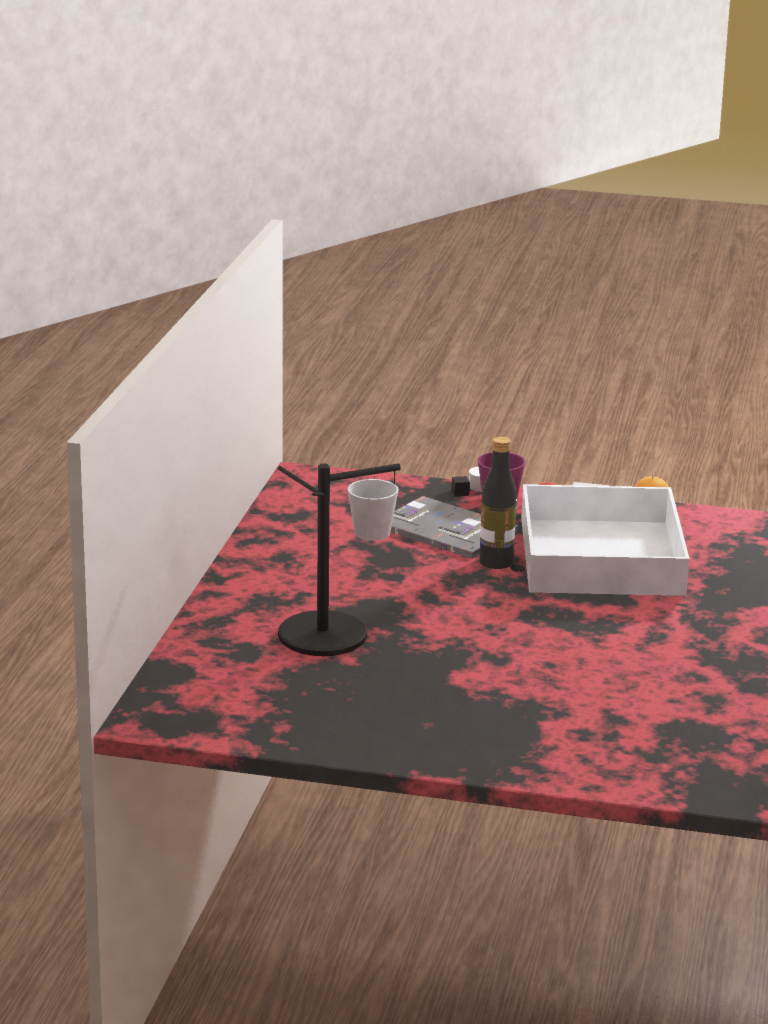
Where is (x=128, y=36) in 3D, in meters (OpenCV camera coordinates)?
(-0.776, -1.445, 7.010)

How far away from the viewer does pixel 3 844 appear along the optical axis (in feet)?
14.47

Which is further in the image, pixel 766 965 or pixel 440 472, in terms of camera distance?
pixel 440 472

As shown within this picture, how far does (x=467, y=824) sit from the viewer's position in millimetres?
4508

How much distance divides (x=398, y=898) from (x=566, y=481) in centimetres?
202.9

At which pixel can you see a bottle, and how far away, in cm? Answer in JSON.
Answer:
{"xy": [498, 510], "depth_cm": 398.3}

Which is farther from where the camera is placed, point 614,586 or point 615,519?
point 615,519

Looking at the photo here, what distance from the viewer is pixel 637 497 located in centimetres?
419.7

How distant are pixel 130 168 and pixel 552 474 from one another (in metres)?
1.89

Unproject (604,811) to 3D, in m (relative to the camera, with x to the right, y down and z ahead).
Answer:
(0.318, 0.432, 3.324)

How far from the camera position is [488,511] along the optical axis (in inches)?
157.14

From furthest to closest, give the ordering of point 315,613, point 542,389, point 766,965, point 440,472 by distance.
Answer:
point 542,389
point 440,472
point 766,965
point 315,613

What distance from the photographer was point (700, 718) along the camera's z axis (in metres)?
3.55

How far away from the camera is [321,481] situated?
144.01 inches

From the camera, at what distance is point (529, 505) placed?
4206 mm

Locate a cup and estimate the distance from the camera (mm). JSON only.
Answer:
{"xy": [372, 508], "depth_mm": 3675}

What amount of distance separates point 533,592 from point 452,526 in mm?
275

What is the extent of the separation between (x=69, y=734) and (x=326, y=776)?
59.60 inches

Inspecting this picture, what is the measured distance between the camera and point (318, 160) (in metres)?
7.75
